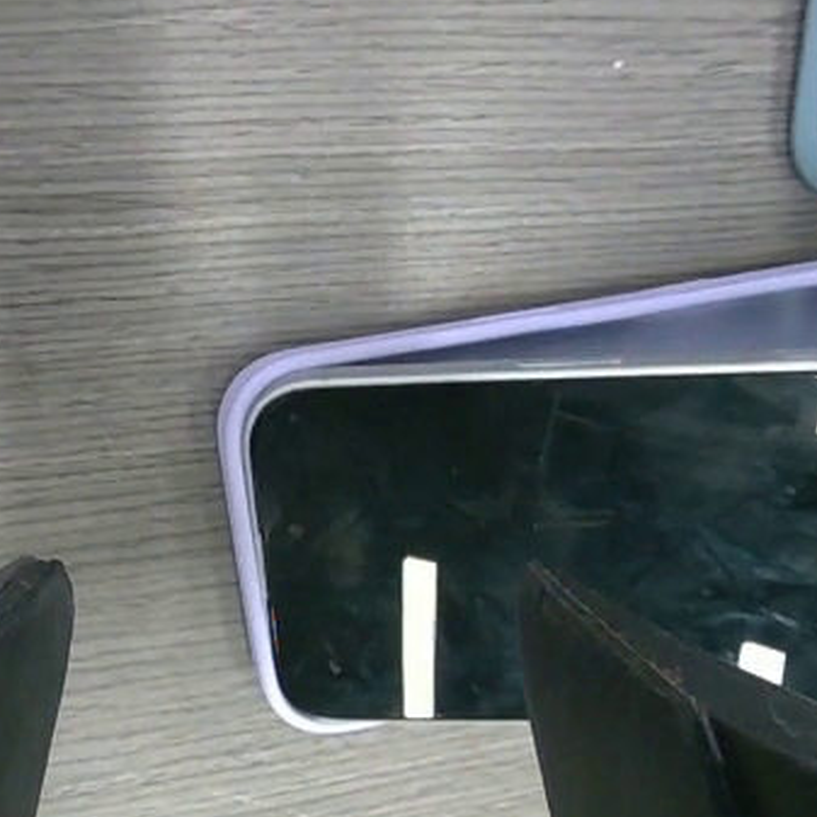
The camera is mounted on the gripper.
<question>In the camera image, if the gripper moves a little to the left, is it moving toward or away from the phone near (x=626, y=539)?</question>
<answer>away from</answer>
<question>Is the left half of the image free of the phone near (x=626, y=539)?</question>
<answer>yes</answer>
